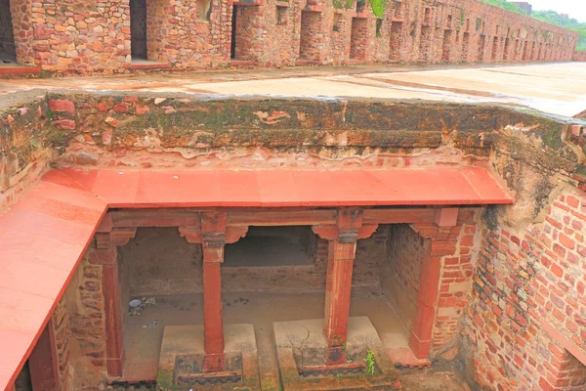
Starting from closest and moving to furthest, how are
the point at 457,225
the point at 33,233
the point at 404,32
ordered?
the point at 33,233, the point at 457,225, the point at 404,32

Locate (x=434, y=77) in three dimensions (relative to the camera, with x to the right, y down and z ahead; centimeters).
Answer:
(276, -230, 973)

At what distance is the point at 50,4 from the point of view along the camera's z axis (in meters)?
7.00

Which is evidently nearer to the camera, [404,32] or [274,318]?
[274,318]

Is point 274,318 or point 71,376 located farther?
point 274,318

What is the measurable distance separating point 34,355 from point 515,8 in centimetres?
4244

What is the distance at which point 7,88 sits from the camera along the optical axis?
5398 mm

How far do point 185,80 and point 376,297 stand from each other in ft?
14.2

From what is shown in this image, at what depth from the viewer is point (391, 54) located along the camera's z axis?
1516cm

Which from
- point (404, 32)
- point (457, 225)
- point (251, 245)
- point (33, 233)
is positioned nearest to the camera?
point (33, 233)

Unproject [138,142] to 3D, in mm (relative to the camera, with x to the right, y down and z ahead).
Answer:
(-1448, -498, 4660)

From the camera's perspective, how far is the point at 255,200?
4.40 metres

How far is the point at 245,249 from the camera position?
26.2 ft

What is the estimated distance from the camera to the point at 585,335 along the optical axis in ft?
13.1

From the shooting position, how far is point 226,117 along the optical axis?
4.73 meters

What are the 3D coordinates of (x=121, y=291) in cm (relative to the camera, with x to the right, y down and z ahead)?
(-217, 122, 630)

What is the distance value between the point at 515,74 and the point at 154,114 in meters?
10.6

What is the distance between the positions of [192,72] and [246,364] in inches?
216

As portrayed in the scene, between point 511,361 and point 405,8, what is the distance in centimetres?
1217

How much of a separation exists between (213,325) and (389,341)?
2.28 metres

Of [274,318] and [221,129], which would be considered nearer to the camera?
[221,129]

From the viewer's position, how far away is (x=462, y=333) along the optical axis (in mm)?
5852

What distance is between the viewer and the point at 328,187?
4.74 m
